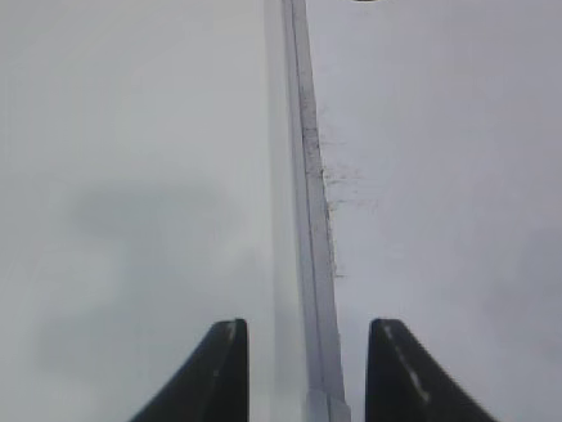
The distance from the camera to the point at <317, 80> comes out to 18.1 inches.
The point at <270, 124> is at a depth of 17.1 inches.
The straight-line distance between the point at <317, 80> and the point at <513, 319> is 8.6 inches.
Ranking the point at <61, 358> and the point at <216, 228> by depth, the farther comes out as the point at <216, 228>.
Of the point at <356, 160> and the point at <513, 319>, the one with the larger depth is the point at <356, 160>.
